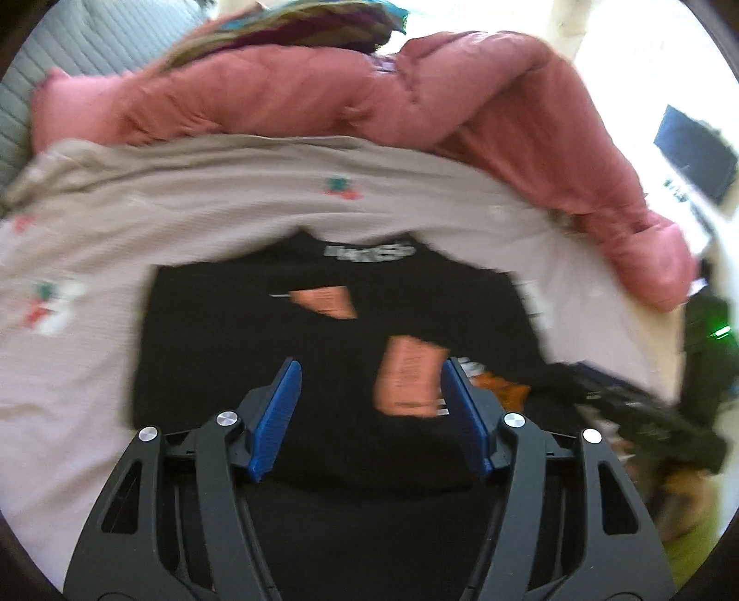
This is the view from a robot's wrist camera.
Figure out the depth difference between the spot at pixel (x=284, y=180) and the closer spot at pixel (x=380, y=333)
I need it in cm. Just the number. 13.3
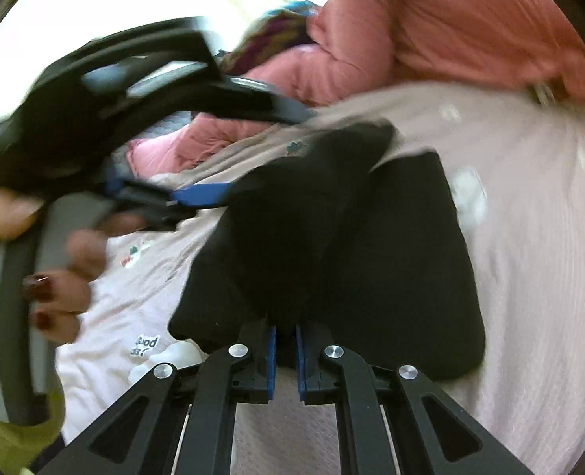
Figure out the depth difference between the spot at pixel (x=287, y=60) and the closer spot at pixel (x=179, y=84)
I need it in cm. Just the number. 37.8
